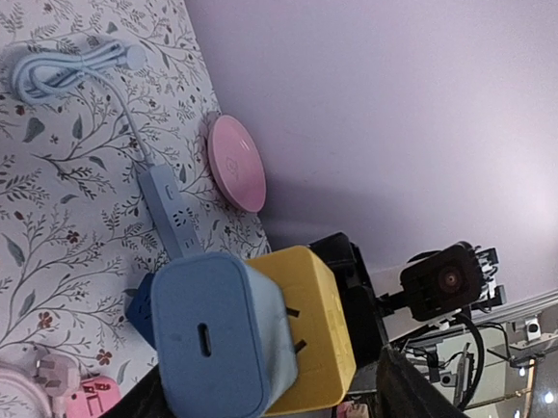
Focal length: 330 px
the light blue plug @ column 214, row 335 camera distance (cm) = 7.0
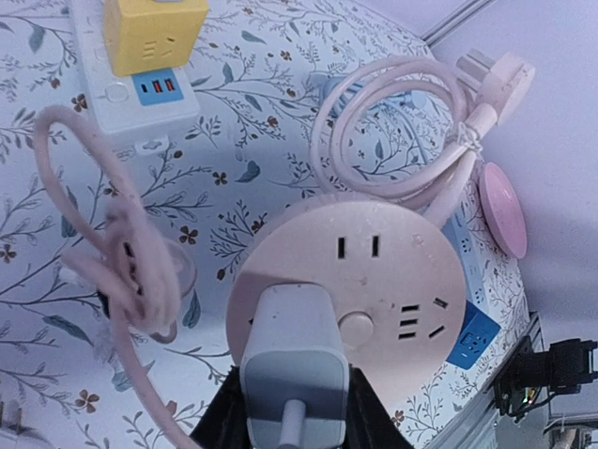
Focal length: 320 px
the round pale-pink socket @ column 392, row 282 camera distance (cm) = 11.7
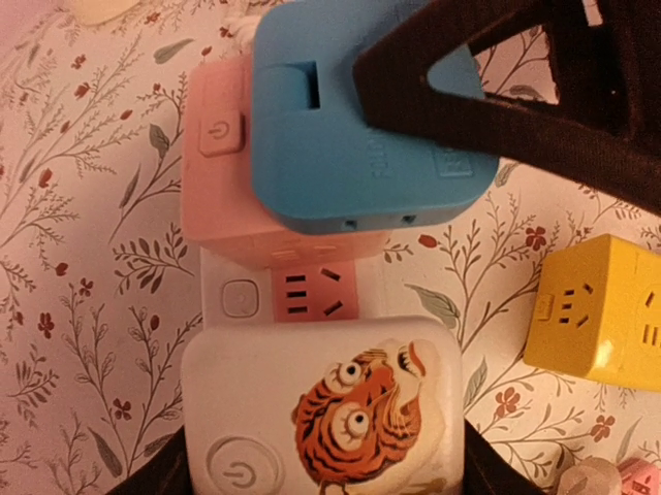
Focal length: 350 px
pixel column 88, row 201 camera distance (cm) = 18.9
